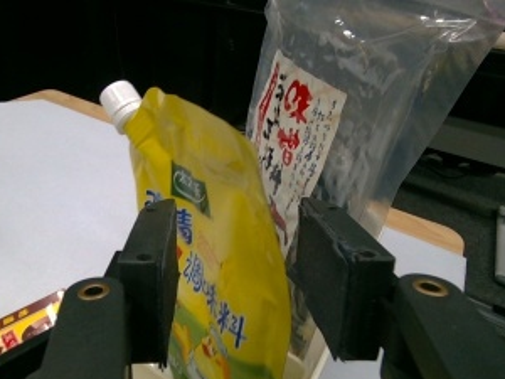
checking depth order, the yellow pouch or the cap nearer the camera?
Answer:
yellow pouch
